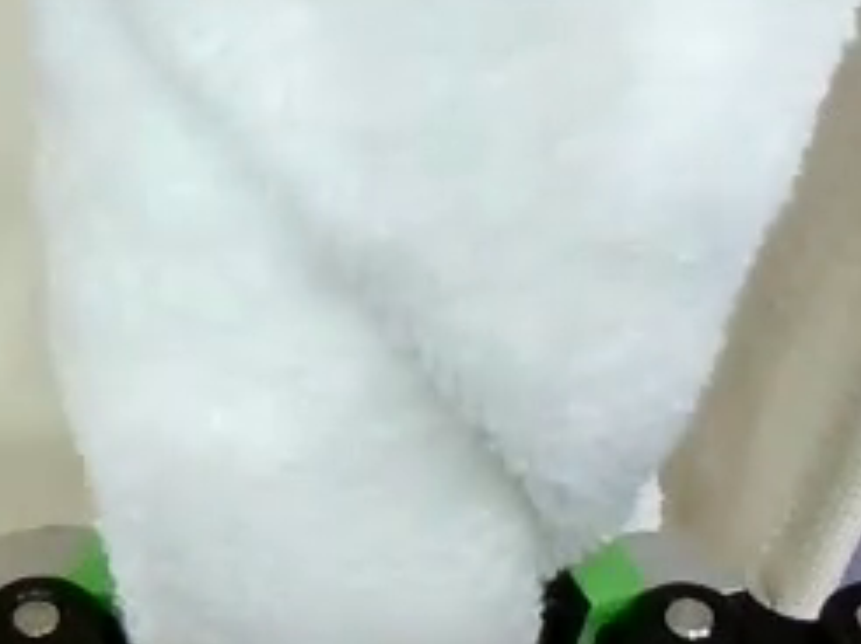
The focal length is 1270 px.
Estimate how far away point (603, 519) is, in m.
0.114
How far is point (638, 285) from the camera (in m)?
0.100
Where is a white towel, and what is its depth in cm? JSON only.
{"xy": [418, 159], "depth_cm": 9.4}
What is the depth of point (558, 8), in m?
0.090
